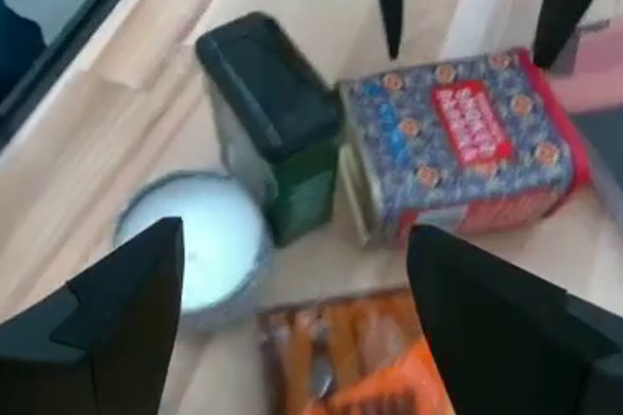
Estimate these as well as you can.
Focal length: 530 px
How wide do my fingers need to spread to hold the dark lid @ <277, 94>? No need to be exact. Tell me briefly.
1 in or so.
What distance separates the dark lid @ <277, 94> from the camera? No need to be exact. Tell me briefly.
Estimated at 7 in.
